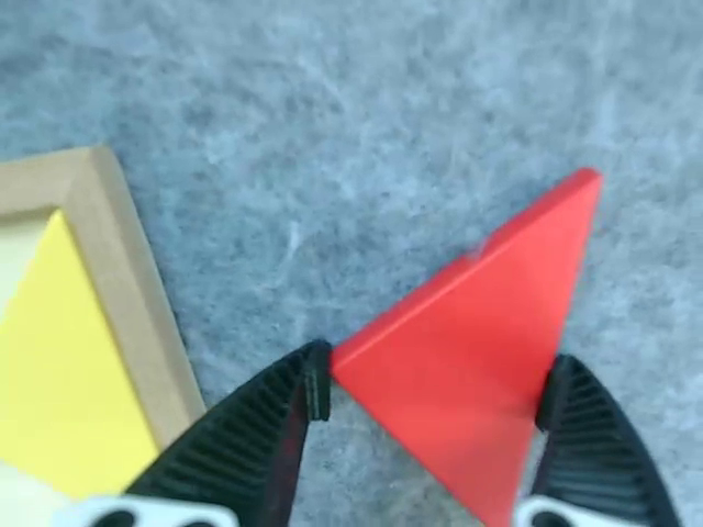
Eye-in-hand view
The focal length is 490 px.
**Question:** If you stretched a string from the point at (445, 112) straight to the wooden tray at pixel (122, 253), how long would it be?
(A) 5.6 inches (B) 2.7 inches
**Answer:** B

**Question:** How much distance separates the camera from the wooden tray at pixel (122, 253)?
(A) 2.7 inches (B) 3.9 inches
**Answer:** B

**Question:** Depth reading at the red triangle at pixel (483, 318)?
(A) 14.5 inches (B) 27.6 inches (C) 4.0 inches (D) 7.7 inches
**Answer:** C

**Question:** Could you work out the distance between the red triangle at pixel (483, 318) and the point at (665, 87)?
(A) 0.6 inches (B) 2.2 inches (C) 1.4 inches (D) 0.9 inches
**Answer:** B

